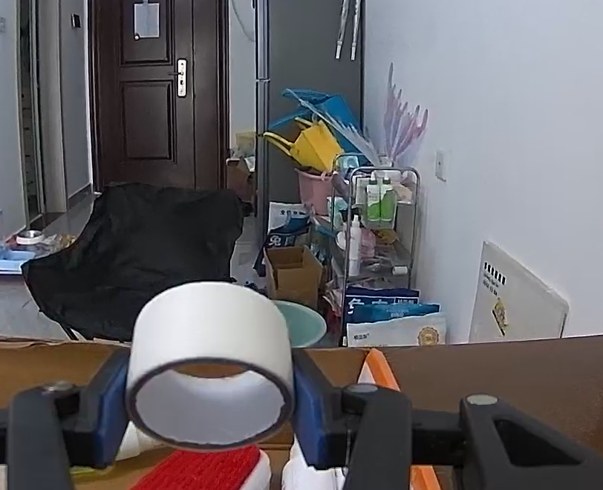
Q: depth from camera for the surface at (x=34, y=156)
A) 0.6m B) 1.1m C) 1.9m D) 3.3m
A: D
Q: Quick one: depth of the surface at (x=564, y=384)?
A) 0.3m B) 0.4m
A: B
Q: What's the camera depth reading for the surface at (x=515, y=224)?
A) 0.7m B) 1.2m
A: B
Q: What's the 3D distance the surface at (x=34, y=156) to the surface at (x=484, y=185)?
A) 5.1m B) 2.9m
A: B
Q: Give me the range from the camera to the surface at (x=443, y=199).
A) 3.3m B) 1.7m
A: B
